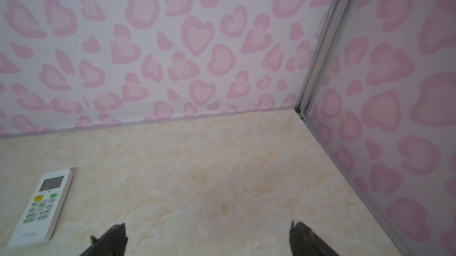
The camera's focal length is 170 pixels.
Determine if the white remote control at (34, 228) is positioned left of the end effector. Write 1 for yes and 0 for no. 1
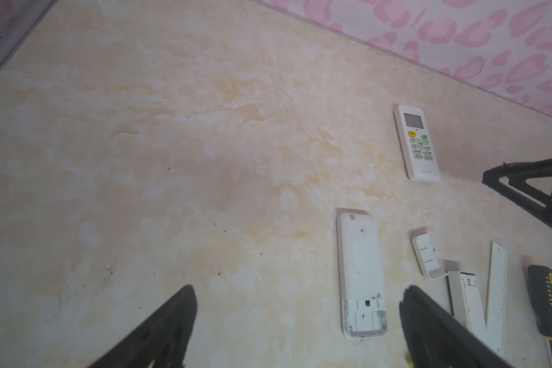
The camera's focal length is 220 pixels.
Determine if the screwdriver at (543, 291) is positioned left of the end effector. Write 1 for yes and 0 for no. 0
